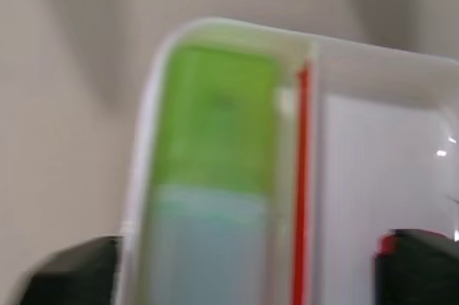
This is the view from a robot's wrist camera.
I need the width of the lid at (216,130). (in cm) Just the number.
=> 2.9
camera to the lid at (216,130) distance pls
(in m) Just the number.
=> 0.136
